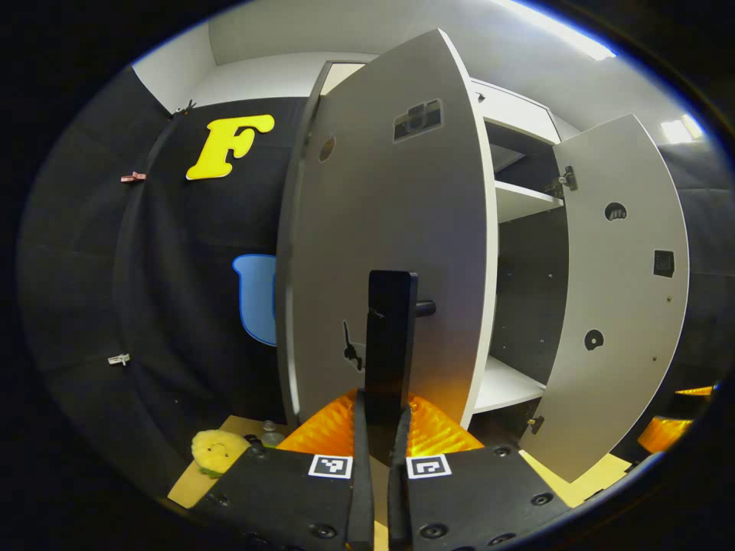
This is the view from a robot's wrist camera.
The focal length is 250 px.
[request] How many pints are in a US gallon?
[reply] Eight pints
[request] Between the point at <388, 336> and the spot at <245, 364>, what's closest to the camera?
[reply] The point at <388, 336>.
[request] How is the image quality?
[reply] It's fairly clear and well lit, with strong fisheye distortion and dark corners.
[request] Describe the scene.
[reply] A gripper with orange parts and square markers reaches toward a pale cabinet whose two doors stand open, showing shelves inside. Black fabric hangs on the left, with a yellow letter F and a blue shape on it. A yellow plush toy with a smiling face sits near the bottom left.
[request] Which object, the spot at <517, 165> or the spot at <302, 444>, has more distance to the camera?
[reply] The spot at <517, 165>.
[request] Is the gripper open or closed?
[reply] Closed or nearly closed
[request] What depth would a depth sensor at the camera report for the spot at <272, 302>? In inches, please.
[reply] 25.0 inches.
